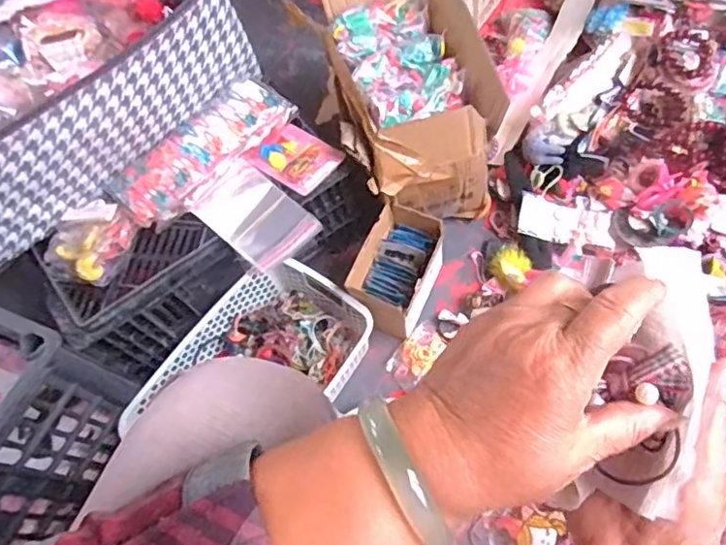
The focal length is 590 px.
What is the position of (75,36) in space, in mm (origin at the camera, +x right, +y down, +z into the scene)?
(-341, -286, 752)

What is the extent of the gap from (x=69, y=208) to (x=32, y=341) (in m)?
0.192

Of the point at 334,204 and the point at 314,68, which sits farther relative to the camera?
the point at 314,68

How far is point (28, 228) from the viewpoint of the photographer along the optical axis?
743mm

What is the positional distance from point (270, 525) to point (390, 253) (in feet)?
1.934

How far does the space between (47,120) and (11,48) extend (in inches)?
7.56

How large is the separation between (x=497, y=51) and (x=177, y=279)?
0.672 m

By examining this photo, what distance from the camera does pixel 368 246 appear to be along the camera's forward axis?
81.2 centimetres

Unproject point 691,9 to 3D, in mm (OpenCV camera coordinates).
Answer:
(545, -436, 895)

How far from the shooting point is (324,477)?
25.9cm

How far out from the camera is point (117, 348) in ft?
2.493

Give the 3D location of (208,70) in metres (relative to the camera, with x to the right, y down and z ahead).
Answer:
(-0.185, -0.250, 0.749)

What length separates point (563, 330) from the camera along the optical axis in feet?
0.796

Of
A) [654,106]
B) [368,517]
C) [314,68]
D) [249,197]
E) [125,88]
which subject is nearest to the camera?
[368,517]

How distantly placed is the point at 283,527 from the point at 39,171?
1.879 feet

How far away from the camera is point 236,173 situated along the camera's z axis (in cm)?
77.6

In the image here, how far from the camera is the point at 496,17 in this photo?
3.661 ft

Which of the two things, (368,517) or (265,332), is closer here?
(368,517)

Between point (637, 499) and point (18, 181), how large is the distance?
0.672 meters

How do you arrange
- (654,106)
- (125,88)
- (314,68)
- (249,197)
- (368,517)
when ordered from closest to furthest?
(368,517)
(125,88)
(249,197)
(654,106)
(314,68)

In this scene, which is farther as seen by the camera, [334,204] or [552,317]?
[334,204]

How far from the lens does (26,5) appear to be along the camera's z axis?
2.574 ft

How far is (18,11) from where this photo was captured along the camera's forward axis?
2.540 feet
